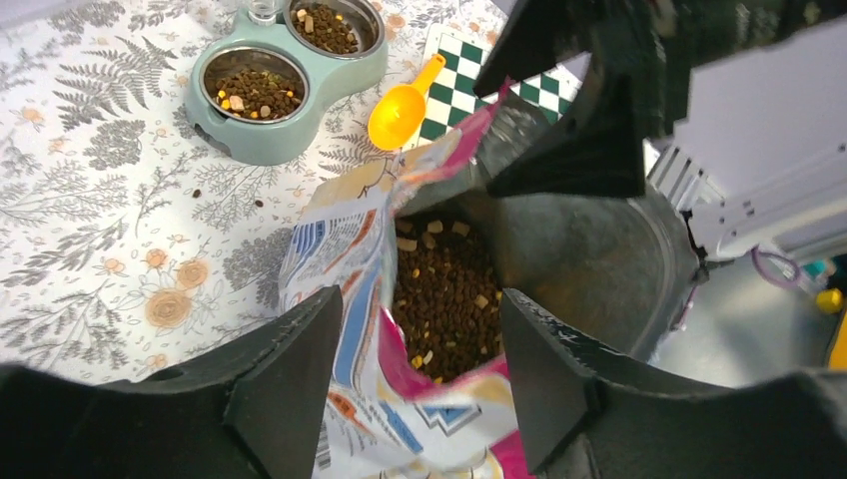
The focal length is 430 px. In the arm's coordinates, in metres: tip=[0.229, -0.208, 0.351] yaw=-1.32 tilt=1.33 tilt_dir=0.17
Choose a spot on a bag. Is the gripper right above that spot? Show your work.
Bag: at (410, 428)
Spot straight below the gripper: (394, 323)
Error right in the image ≈ 0.028 m
Error up in the image ≈ -0.037 m
Image right, in the arm's axes = (cos(yaw), sin(yaw)) = (cos(-1.32), sin(-1.32)) = (0.248, -0.969)
Image up, in the arm's axes = (-sin(yaw), cos(yaw)) = (0.969, 0.248)
Move = error right * image right + error up * image up = 0.028 * (0.248, -0.969) + (-0.037) * (0.969, 0.248) = (-0.029, -0.036) m
Target = tip + move = (0.229, -0.208) + (-0.029, -0.036) = (0.200, -0.244) m
Length of the move = sqrt((-0.029)^2 + (-0.036)^2) = 0.046 m
Lined up (within 0.02 m)? 0.046 >= 0.02, so no
